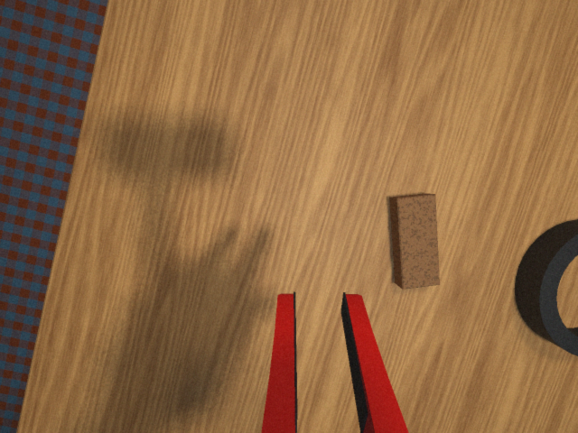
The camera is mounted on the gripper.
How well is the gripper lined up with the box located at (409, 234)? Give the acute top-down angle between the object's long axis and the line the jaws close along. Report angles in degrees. 84
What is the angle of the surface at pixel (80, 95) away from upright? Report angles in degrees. 90
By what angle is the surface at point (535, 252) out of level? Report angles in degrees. 90
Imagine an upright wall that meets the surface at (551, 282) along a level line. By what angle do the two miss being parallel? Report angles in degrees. 90
